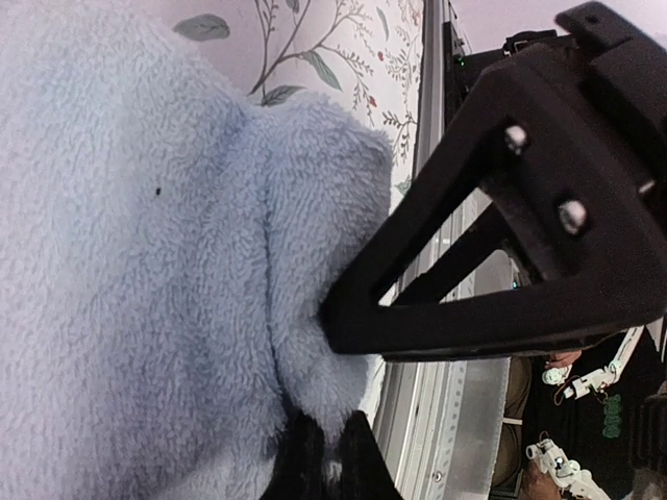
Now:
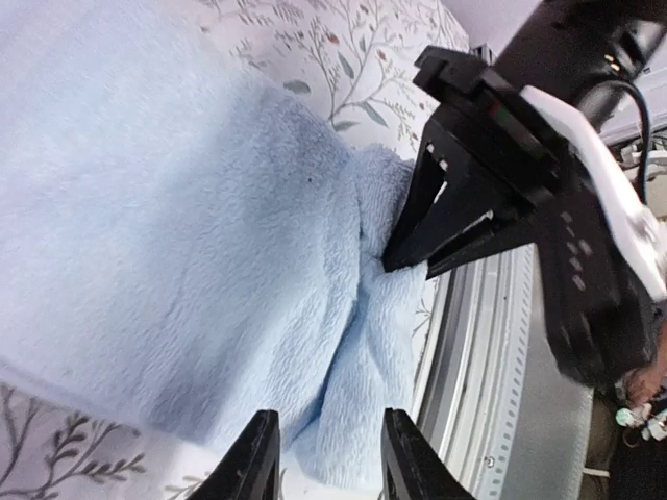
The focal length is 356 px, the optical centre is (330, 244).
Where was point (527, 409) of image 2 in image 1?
[466, 402]
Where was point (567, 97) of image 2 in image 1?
out of view
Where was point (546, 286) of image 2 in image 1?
on the gripper
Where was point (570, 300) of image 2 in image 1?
on the gripper
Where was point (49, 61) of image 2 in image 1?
out of view
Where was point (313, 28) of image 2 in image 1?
out of view
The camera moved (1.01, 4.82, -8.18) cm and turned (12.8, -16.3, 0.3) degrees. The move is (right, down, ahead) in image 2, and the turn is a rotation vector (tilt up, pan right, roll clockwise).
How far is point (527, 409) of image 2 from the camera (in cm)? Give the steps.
Match in image 1: (466, 402)
Lens distortion: too large to triangulate
Estimated depth ≈ 30.7 cm
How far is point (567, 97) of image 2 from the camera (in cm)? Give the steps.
Match in image 1: out of view, so can't triangulate
Estimated depth ≈ 10.6 cm
